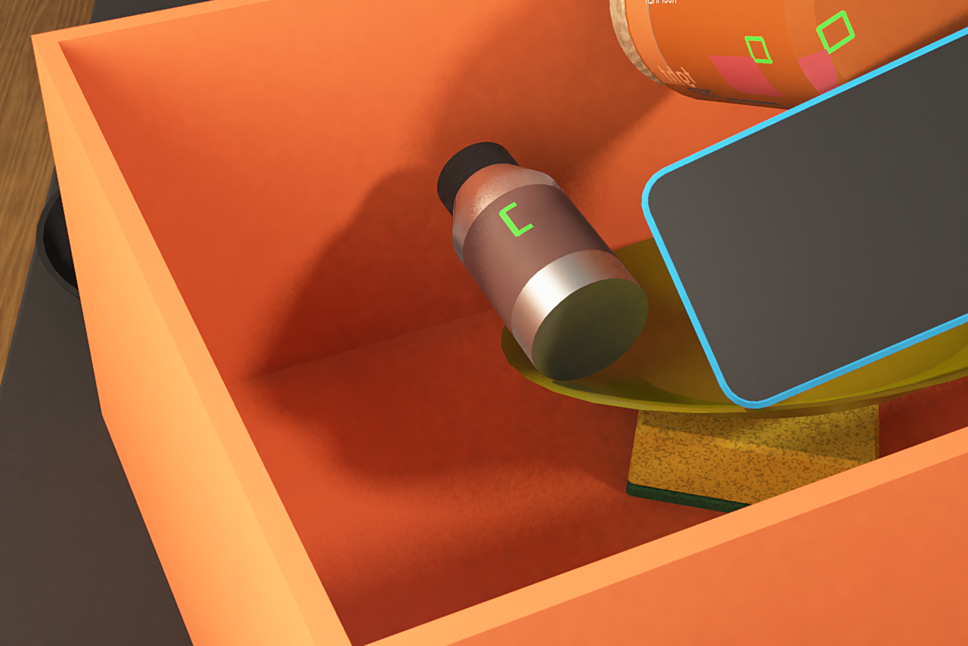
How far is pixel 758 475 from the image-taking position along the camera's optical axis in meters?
0.53

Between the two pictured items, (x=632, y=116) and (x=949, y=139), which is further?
(x=632, y=116)

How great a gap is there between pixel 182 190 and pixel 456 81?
4.20 inches

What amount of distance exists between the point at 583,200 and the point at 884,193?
0.681 ft

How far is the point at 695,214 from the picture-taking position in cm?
42.5

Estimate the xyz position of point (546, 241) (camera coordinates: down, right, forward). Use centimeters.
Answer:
(-2.6, 2.0, 47.3)

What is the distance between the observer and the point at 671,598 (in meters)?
0.33

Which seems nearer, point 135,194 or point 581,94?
point 135,194

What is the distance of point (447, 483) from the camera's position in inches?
21.75

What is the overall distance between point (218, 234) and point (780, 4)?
8.73 inches

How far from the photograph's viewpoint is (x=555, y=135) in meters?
0.58

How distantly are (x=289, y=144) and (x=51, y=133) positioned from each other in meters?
0.08

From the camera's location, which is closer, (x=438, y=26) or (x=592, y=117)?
(x=438, y=26)

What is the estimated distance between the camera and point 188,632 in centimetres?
50.1

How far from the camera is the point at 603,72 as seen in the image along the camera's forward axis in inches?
22.36

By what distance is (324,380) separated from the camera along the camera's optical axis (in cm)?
59.0

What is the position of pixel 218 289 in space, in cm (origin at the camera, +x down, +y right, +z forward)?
(-1.3, -9.9, 55.2)
